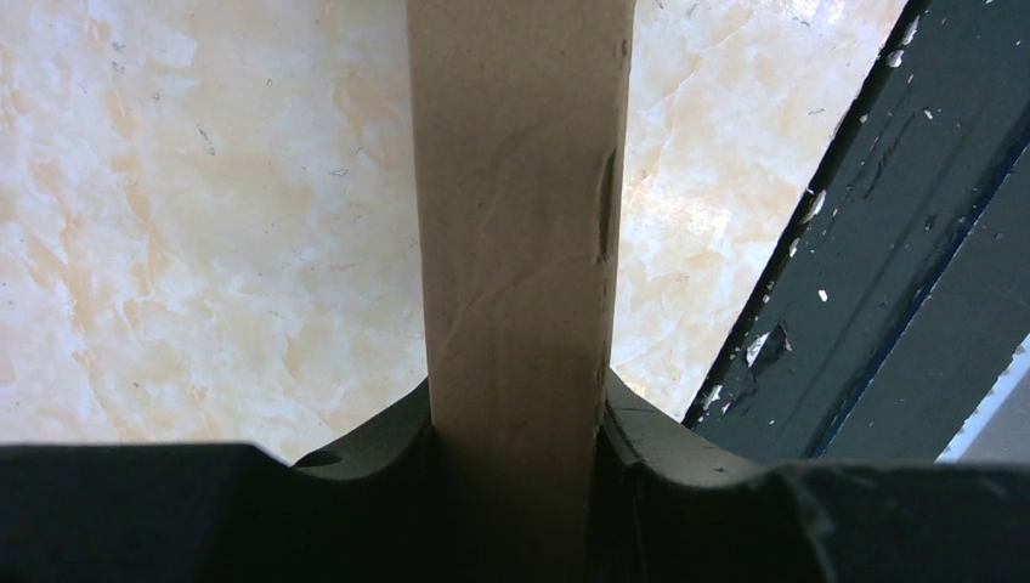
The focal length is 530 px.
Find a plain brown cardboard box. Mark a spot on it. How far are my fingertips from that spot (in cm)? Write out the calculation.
Where the fingertips would meet: at (523, 359), depth ≈ 14.9 cm
Plain brown cardboard box: at (520, 61), depth ≈ 6.7 cm
Forward = object depth - fingertip depth = 6.7 - 14.9 = -8.2 cm
Right of the fingertips ≈ 0.0 cm
Down from the fingertips ≈ -4.9 cm
Straight-line distance = √(forward² + right² + down²) = √((-8.2)² + 0.0² + (-4.9)²) = 9.6 cm
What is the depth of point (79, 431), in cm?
24.5
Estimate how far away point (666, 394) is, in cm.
24.1
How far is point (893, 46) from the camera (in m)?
0.191
